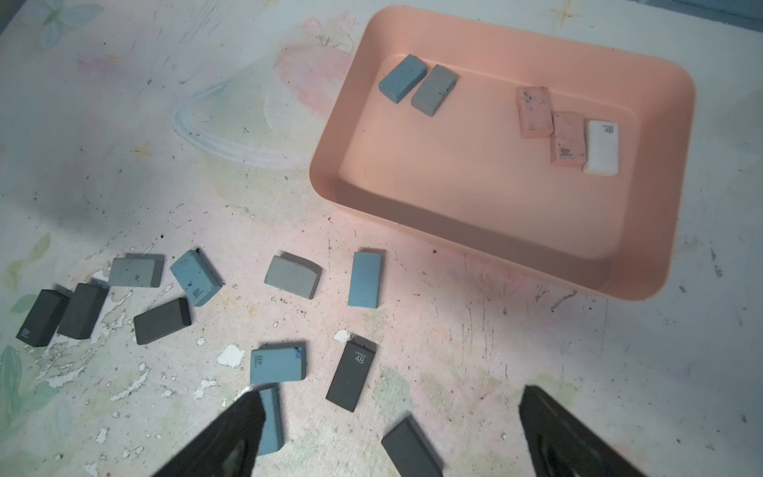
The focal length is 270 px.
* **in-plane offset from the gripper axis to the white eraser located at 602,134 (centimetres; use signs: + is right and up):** [19.4, 6.4]
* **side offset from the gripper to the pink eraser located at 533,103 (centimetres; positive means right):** 13.9
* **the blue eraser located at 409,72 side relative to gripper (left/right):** right
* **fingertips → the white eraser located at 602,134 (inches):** 11.1
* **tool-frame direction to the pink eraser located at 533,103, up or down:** up
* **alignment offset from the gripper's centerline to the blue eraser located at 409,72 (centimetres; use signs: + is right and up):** [2.3, 11.3]
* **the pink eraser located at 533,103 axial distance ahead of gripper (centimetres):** 22.0
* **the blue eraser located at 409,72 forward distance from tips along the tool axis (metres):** 0.252
